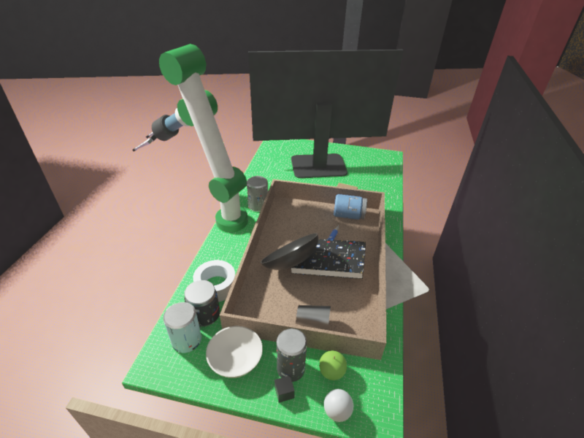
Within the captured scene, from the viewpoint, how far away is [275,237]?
1243 mm

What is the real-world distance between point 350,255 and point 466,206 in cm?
75.3

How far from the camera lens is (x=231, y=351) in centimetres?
92.7

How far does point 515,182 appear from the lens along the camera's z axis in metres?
1.135

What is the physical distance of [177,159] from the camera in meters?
2.775

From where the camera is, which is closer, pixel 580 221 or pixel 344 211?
pixel 580 221

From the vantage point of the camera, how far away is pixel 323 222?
1307 millimetres

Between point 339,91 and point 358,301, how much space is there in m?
0.770

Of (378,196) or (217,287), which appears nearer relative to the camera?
(217,287)

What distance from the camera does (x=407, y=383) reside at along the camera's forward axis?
1.517 metres

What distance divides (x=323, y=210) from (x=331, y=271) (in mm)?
337

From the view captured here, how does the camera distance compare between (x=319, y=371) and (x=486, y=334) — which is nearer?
(x=319, y=371)

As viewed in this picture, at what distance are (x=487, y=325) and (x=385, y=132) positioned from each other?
790 mm

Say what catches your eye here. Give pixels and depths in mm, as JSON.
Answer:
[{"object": "jar", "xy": [203, 301], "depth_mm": 924}, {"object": "ball", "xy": [339, 405], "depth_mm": 778}, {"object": "cube", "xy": [284, 389], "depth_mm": 825}, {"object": "book", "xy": [334, 260], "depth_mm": 1101}]

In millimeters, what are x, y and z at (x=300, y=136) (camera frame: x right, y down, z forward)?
(33, -322, 1484)

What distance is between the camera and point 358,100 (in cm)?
141.2

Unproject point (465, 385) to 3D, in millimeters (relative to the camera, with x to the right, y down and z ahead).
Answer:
(583, 561, 1274)

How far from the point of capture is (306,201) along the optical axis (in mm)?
1397
